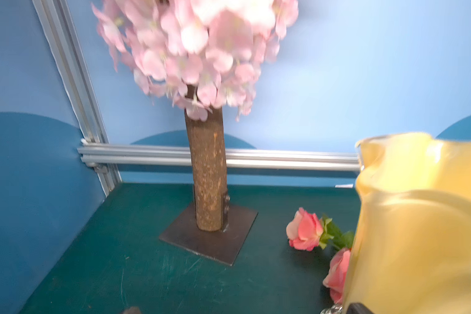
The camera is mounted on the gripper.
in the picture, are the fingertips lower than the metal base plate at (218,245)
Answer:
yes
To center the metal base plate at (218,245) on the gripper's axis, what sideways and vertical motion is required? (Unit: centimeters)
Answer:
4.4 centimeters to the left, then 15.0 centimeters down
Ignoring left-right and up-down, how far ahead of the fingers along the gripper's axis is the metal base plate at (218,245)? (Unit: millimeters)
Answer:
approx. 204 millimeters
